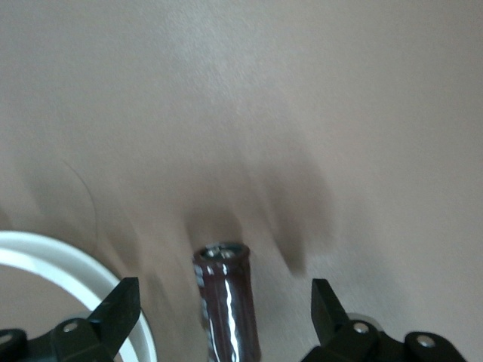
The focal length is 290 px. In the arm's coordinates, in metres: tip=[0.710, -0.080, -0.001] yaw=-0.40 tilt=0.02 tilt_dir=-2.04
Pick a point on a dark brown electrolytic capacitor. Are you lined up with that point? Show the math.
Dark brown electrolytic capacitor: pixel (222, 264)
Going straight down, the gripper lands at: (225, 294)
Gap right in the picture ≈ 0.001 m
Gap up in the picture ≈ 0.026 m
Picture right, in the arm's axes = (cos(yaw), sin(yaw)) = (cos(-0.40), sin(-0.40)) = (0.921, -0.389)
Picture up, in the arm's axes = (-sin(yaw), cos(yaw)) = (0.389, 0.921)
Move = gap right · picture right + gap up · picture up = 0.001 · (0.921, -0.389) + 0.026 · (0.389, 0.921) = (0.011, 0.024) m
Target = tip + move = (0.710, -0.080) + (0.011, 0.024) = (0.721, -0.056) m
Distance to move = √(0.011² + 0.024²) = 0.026 m
Lined up (within 0.02 m)? 0.026 ≥ 0.02, so no
